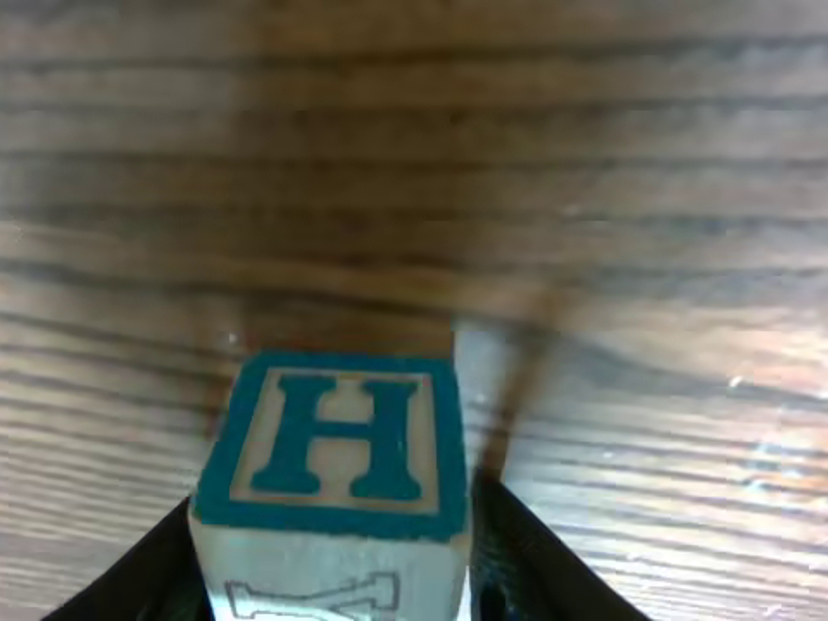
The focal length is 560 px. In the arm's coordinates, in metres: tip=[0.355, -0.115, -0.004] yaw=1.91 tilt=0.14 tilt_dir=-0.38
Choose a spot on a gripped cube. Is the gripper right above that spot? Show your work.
Gripped cube: pixel (330, 528)
Where the gripper would land: (337, 494)
Offset right in the image ~ 0.002 m
Offset up in the image ~ 0.030 m (measured in the arm's xy plane; from this camera angle, the point appears below the landing spot)
Image right, in the arm's axes = (cos(yaw), sin(yaw)) = (cos(1.91), sin(1.91)) = (-0.333, 0.943)
Image up, in the arm's axes = (-sin(yaw), cos(yaw)) = (-0.943, -0.333)
Move = offset right * image right + offset up * image up = 0.002 * (-0.333, 0.943) + 0.030 * (-0.943, -0.333) = (-0.029, -0.008) m
New position = tip + move = (0.355, -0.115) + (-0.029, -0.008) = (0.326, -0.123) m
Distance to move = sqrt((-0.029)**2 + (-0.008)**2) = 0.030 m
Lined up (within 0.02 m)? 0.030 >= 0.02, so no
